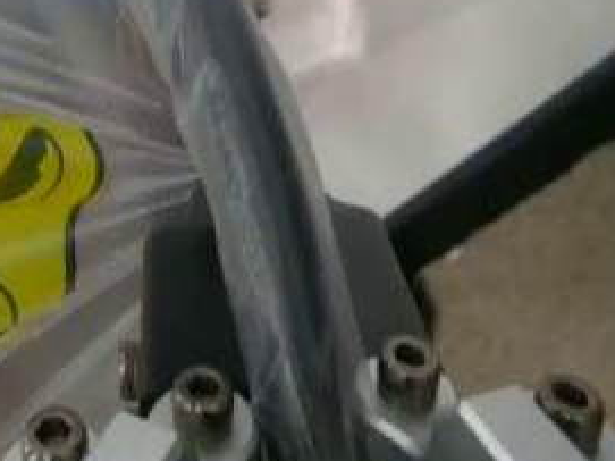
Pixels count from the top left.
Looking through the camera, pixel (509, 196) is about 56.6 centimetres away.
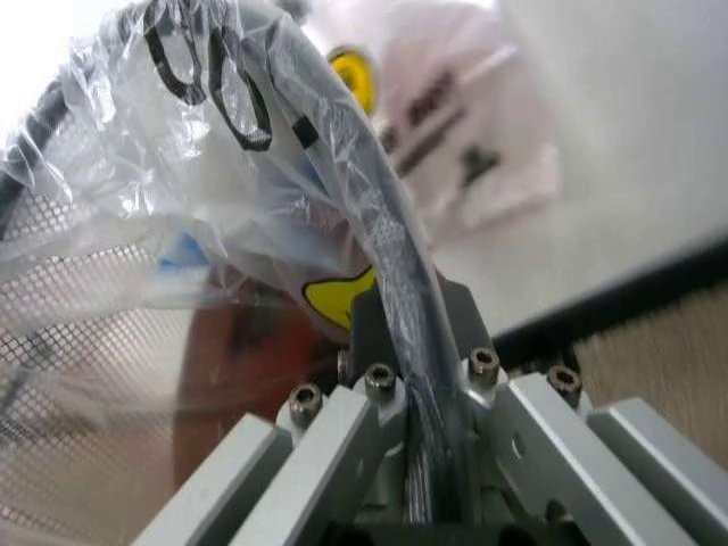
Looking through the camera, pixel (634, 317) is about 42.6 centimetres away.
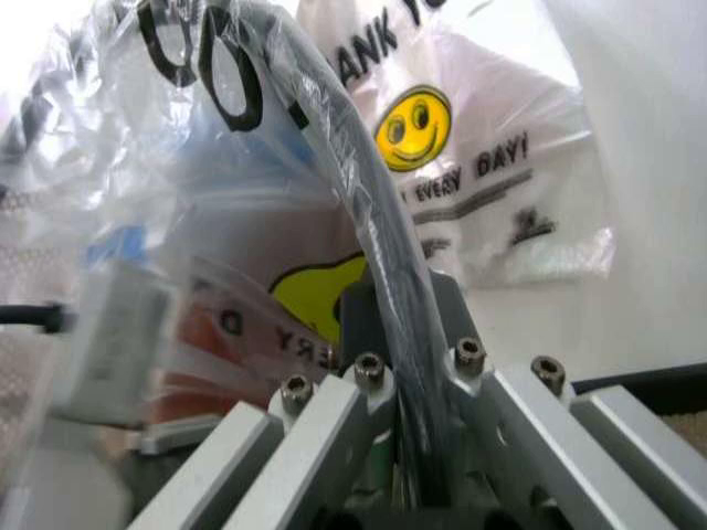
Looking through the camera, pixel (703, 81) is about 31.2 centimetres away.
